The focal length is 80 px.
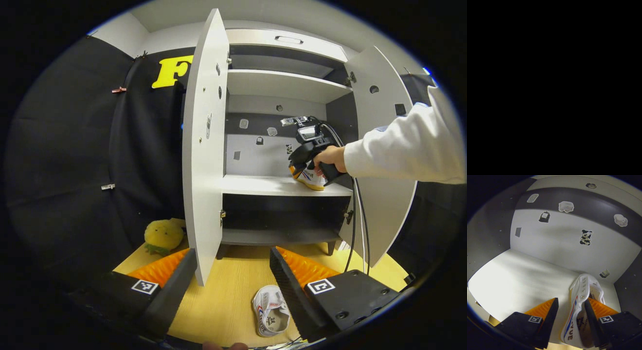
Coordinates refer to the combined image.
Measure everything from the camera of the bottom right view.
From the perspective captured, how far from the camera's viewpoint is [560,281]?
233 mm

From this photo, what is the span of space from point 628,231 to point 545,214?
0.900ft

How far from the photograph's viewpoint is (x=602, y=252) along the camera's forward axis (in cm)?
21.4

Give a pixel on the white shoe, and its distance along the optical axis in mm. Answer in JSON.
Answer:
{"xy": [582, 300], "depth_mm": 114}

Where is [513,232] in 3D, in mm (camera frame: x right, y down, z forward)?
(-183, -142, 275)

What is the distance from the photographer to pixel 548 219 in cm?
21.4

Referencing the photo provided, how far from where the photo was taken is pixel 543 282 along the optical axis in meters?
0.221

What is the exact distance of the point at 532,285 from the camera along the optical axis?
202 mm

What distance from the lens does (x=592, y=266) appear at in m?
0.252

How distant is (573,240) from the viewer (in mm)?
228

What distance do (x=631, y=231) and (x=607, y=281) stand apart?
241 millimetres

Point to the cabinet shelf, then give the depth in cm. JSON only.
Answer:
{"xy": [517, 277], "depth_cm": 21.6}

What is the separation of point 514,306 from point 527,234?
25.9 centimetres

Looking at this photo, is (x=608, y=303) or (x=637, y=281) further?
(x=608, y=303)

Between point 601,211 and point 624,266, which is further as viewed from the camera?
point 624,266

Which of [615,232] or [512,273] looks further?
[512,273]

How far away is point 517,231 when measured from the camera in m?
0.268

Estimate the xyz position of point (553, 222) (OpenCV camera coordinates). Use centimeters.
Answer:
(-1.1, -14.0, 21.6)

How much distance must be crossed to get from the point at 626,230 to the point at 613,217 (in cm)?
6.2
